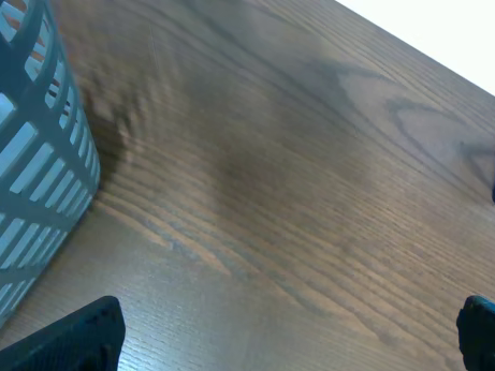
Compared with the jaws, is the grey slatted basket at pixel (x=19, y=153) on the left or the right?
Left
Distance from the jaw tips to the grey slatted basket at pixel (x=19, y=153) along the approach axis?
10.2 centimetres
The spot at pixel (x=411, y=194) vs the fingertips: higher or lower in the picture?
Higher
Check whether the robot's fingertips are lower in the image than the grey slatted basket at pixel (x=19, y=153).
Yes
